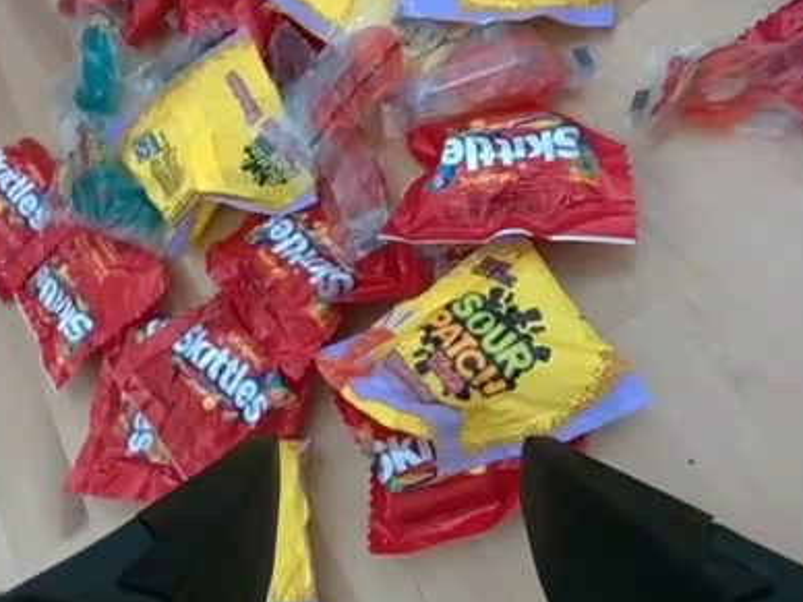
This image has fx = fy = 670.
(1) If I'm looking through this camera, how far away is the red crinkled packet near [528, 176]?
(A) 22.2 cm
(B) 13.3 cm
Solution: (A)
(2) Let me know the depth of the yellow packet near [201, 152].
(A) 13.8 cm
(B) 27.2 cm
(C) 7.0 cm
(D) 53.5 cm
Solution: (B)
